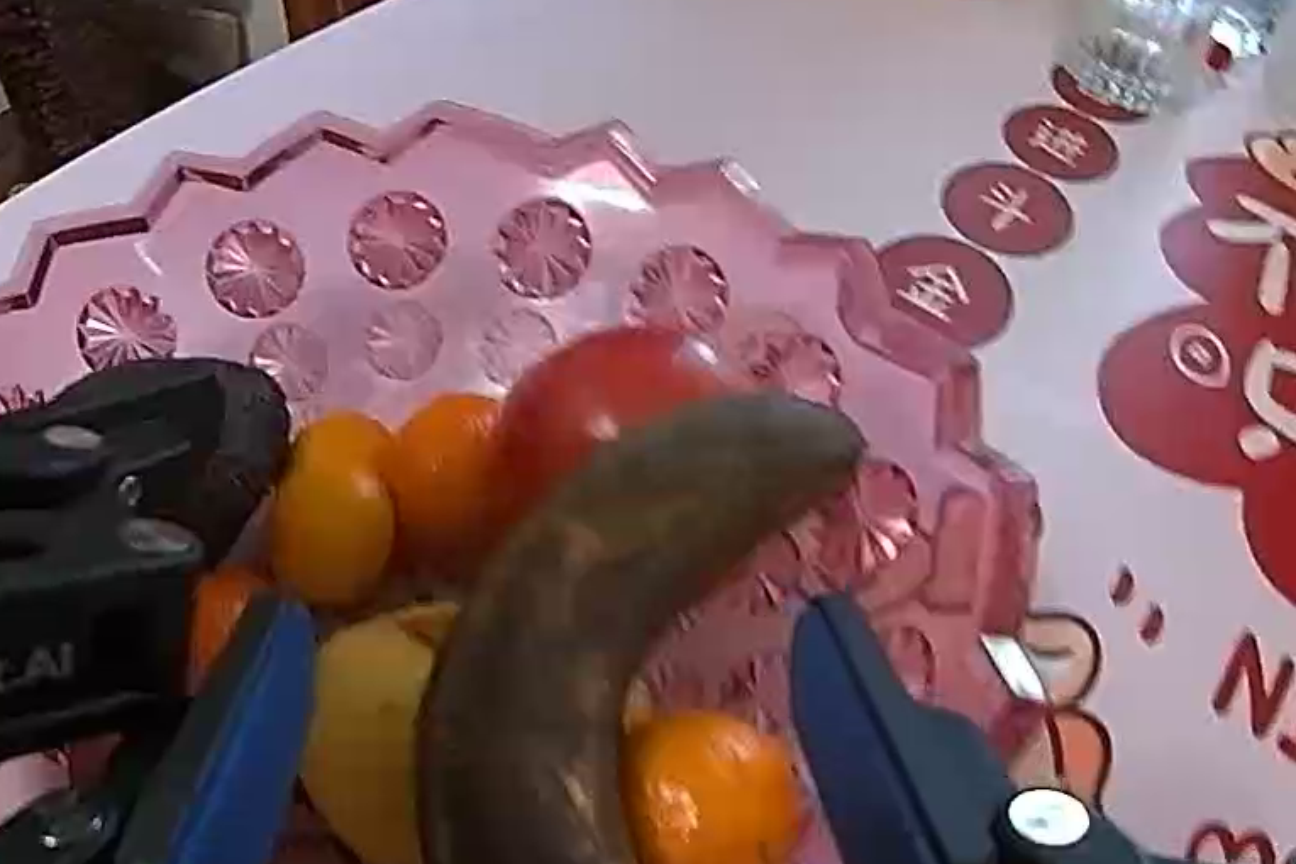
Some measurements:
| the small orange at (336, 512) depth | 23.6 centimetres |
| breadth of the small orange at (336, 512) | 3.0 centimetres |
